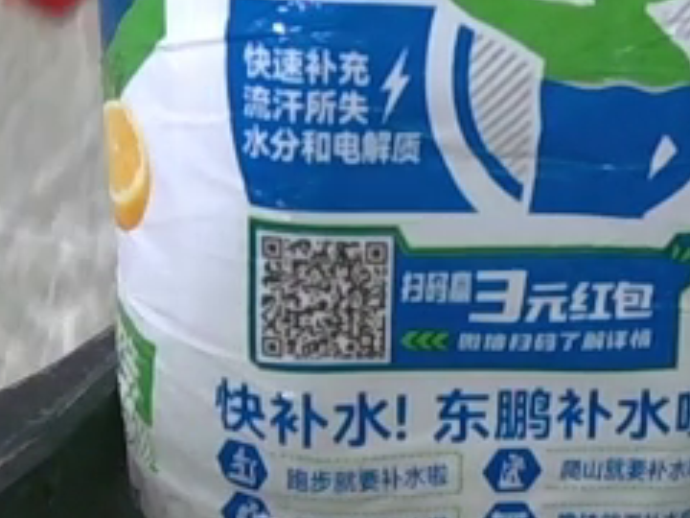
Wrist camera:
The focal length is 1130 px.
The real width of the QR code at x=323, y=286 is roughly 1.1 cm.
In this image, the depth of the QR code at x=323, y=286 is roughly 8.8 cm.
